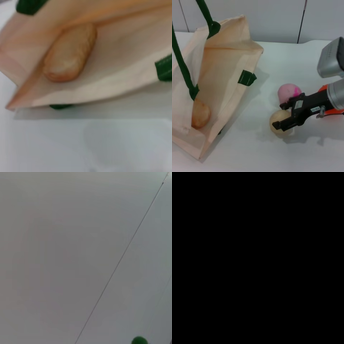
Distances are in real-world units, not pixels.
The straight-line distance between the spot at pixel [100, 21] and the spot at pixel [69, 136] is 7.6 inches.
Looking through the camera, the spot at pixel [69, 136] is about 10.7 inches away.
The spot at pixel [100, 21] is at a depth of 14.0 inches.
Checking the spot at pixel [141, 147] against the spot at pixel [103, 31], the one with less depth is the spot at pixel [141, 147].
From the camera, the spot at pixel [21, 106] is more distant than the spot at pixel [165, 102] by 1.9 inches.
